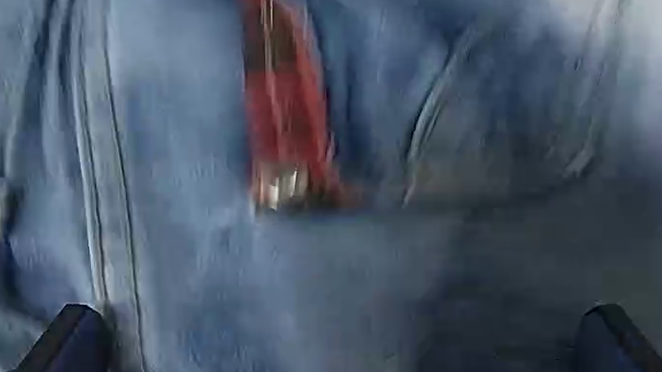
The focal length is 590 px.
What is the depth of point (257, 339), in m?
0.106
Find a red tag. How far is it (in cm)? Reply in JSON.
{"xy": [284, 102], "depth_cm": 12.2}
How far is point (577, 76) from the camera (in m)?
0.141
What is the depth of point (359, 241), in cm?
11.3
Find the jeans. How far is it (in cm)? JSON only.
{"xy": [437, 159], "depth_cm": 12.2}
